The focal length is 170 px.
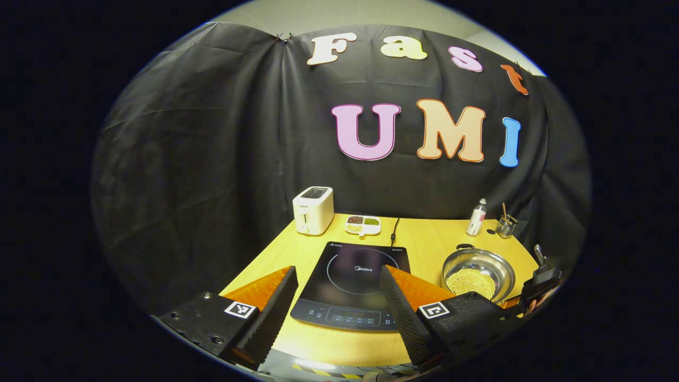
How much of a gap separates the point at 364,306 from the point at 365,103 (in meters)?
0.804

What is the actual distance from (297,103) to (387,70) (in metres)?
0.470

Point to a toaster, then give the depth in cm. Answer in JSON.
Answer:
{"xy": [313, 210], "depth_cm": 58.4}

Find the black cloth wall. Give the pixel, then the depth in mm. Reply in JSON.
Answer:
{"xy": [212, 138], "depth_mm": 462}

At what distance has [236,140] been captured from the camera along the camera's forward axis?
576 mm

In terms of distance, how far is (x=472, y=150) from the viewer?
575mm

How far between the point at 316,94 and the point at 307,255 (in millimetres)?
791

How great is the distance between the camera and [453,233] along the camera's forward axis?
60.9 cm

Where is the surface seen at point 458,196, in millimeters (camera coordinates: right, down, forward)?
(574, 4, 681)

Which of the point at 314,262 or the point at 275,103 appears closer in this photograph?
the point at 314,262

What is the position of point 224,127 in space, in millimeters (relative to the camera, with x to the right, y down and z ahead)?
(-454, -300, 497)

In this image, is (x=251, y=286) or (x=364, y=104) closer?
(x=251, y=286)

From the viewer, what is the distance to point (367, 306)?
0.273m

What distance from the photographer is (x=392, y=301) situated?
96 mm

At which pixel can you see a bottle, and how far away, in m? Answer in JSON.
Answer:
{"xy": [477, 216], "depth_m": 0.527}

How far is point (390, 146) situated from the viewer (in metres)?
0.680

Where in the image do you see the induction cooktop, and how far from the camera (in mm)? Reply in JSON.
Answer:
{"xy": [354, 286], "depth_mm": 334}

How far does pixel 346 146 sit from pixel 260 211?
1.762ft

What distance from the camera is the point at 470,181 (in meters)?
0.635

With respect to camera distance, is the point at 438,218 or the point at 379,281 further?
the point at 438,218

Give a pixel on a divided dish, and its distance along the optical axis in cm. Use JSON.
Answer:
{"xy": [363, 225], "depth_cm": 68.8}

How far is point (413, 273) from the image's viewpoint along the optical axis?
42.1cm

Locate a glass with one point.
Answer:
[505,226]
